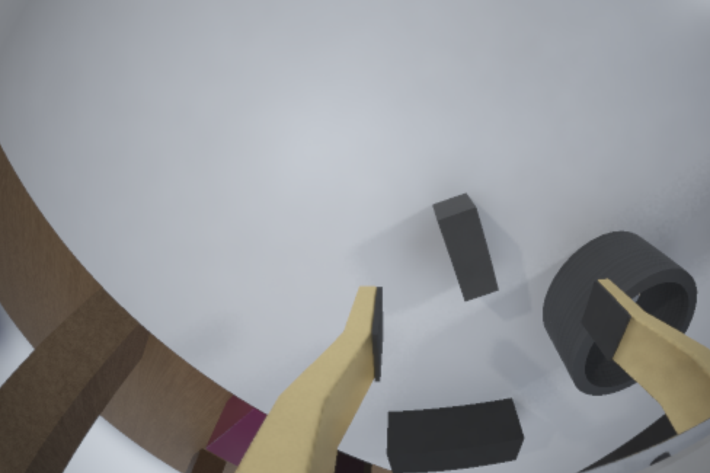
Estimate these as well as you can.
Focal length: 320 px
the block near <453, 437> offset from the fingertips along pointing direction ... 1 in.
the block near <466, 246> offset from fingertips ... Left 0 in, up 1 in, forward 1 in.
TCP approach distance the spot at pixel <237, 262> ... 2 in.
L/R offset from the fingertips to the roll of tape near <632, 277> ... Right 3 in.
